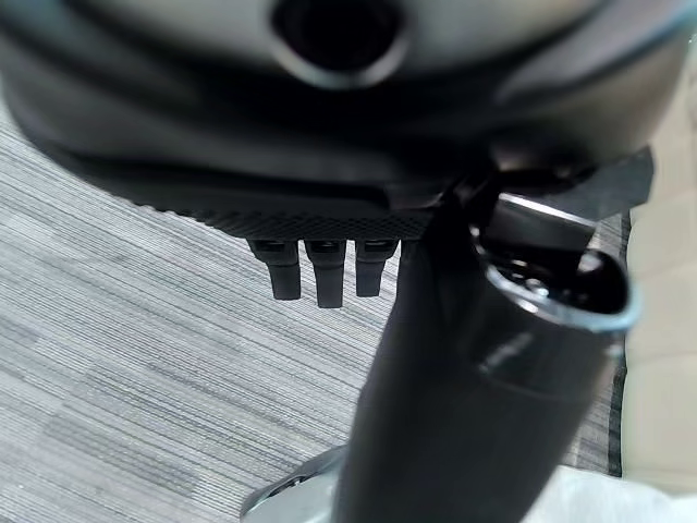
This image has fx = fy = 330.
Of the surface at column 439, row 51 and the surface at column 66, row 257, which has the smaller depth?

Going with the surface at column 439, row 51.

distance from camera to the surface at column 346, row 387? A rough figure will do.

Somewhere near 24 inches.

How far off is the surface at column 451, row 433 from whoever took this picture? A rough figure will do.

It's roughly 3 inches from the lens.

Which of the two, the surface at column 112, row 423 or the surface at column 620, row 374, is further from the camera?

The surface at column 620, row 374, it's more distant.

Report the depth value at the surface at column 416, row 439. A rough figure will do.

That's 3 inches.

